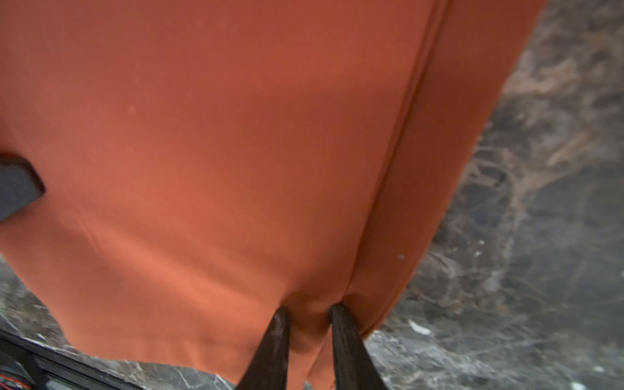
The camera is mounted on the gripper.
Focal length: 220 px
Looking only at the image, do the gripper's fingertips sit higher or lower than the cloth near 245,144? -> lower
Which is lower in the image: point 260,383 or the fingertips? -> point 260,383
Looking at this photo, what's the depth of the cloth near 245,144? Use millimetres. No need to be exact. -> ~73 millimeters
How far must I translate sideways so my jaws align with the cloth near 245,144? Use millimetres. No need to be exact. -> left by 22 millimeters
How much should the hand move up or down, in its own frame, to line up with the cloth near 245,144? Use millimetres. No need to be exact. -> up by 69 millimeters
